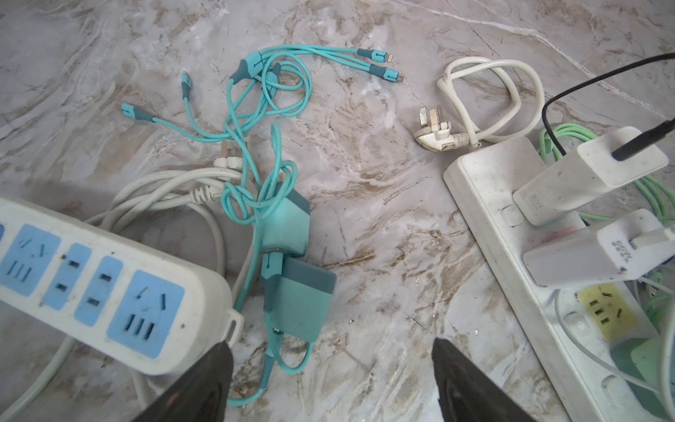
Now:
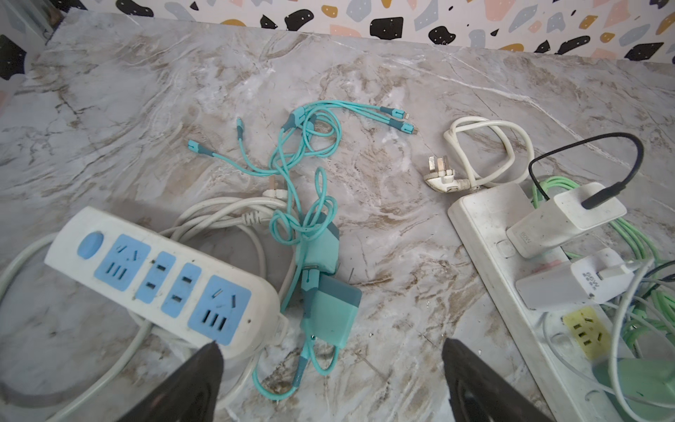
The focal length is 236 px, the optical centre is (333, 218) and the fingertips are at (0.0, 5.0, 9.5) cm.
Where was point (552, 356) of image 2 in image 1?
[565, 338]
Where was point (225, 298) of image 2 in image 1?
[153, 299]
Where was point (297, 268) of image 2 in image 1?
[254, 252]
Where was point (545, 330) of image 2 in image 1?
[557, 309]
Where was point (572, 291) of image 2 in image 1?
[597, 265]
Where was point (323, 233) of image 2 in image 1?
[280, 207]
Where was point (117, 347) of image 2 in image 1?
[48, 357]
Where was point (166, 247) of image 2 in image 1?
[80, 237]
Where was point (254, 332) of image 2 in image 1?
[190, 339]
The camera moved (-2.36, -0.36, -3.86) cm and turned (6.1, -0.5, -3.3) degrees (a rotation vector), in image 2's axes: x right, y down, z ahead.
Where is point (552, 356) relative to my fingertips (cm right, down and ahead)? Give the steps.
In image 1: (565, 338)
Lens distortion: small, but non-square pixels can throw off triangulation
Depth by eye ≈ 20.5 cm
Right of the camera ≈ 19.1 cm
Down from the camera ≈ 11.1 cm
From the fingertips = (right, down, depth) − fingertips = (19.1, 11.1, 20.5) − (0.0, 5.0, 9.5) = (19.1, 6.1, 11.0) cm
If I closed now, would that point be between the fingertips? no
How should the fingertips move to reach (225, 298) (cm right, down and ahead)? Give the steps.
In image 1: (153, 299)
Lens distortion: small
Without the rotation = (153, 299) rotated by (-6.1, 0.5, 3.3) degrees = (144, 317)
Disparity in x = 144 − 225 = -81 px
Pixels from centre = 144 − 333 = -189 px
Depth = (focal length × move right − pixels from centre × move ahead) / disparity = (236 × (-2.36) − (-189) × (-3.86)) / (-81) = (-556.96 − 729.54) / (-81) = -1286.5 / (-81) = 15.9 cm
Right of the camera ≈ -7.3 cm
Down from the camera ≈ 5.0 cm
From the fingertips = (right, down, depth) − fingertips = (-7.3, 5.0, 15.9) − (0.0, 5.0, 9.5) = (-7.3, 0.0, 6.4) cm
If I closed now, would that point be between the fingertips? no
